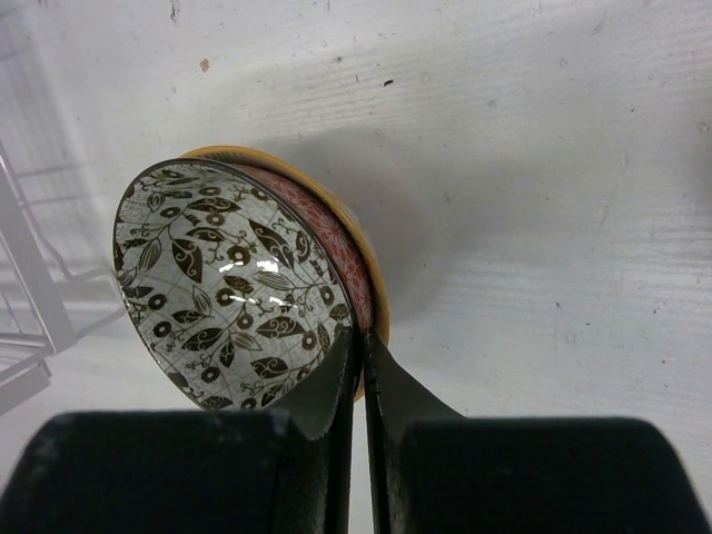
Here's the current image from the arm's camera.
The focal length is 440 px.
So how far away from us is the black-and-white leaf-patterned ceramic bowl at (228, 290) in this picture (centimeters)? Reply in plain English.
The black-and-white leaf-patterned ceramic bowl at (228, 290) lies at roughly 20.6 centimeters from the camera.

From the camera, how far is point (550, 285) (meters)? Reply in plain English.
The distance between the lens and point (550, 285) is 0.183 meters.

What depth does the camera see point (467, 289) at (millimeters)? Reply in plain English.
Measured from the camera, point (467, 289) is 198 millimeters away.

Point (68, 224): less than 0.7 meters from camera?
Yes.

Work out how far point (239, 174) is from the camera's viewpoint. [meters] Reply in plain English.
Looking through the camera, point (239, 174) is about 0.139 meters away.

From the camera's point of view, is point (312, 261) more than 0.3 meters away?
No.

